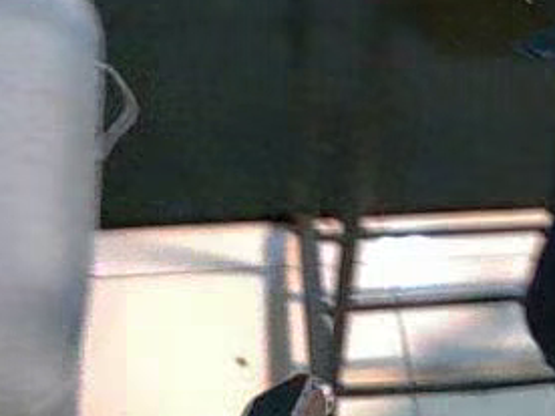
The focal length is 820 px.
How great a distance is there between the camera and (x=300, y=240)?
0.990m

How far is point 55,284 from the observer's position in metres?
0.663

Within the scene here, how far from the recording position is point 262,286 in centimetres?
109.2

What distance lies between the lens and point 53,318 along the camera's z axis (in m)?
0.643

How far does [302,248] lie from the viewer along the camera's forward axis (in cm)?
96.9

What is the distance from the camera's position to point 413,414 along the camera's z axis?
0.946m
